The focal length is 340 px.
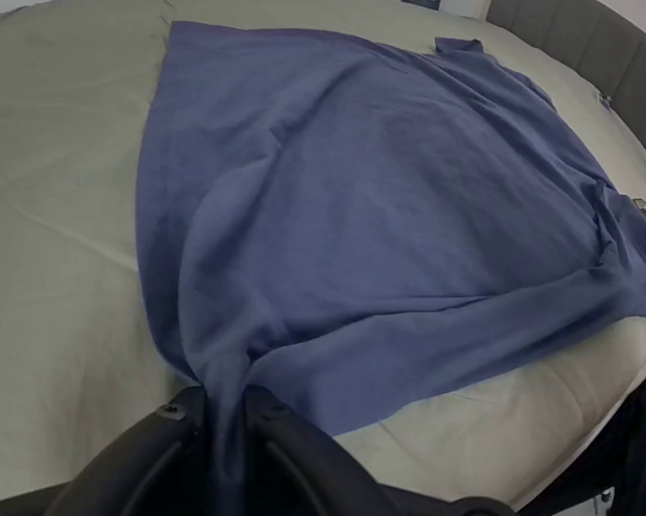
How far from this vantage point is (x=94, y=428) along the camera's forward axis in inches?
4.60

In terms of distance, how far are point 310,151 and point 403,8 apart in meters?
0.83

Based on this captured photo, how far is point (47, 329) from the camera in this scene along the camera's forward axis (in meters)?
0.13

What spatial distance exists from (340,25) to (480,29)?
0.67 meters

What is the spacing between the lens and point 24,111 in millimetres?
215

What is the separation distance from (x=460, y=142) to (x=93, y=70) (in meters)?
0.40

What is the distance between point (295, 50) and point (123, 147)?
0.791 ft

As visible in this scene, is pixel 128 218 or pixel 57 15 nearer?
pixel 128 218

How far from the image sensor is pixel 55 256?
153mm

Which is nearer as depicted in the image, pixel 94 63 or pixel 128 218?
pixel 128 218

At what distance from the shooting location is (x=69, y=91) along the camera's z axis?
245 mm

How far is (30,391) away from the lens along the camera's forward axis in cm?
11.2

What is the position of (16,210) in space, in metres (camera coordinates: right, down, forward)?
(-0.204, -0.032, 0.159)

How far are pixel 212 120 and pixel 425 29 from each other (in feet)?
2.13

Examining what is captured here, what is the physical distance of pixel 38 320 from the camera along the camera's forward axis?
13.1 centimetres

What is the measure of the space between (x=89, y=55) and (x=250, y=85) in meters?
0.24

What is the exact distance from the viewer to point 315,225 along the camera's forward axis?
0.21m

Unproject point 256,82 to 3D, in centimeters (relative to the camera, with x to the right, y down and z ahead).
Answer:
(-5.4, -16.4, 28.3)

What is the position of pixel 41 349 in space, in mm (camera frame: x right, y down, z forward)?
(-138, 50, 125)

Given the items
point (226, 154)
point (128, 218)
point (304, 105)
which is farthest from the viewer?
point (304, 105)

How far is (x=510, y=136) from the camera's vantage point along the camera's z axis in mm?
346

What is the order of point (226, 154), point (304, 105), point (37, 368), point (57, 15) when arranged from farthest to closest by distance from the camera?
point (57, 15) → point (304, 105) → point (226, 154) → point (37, 368)
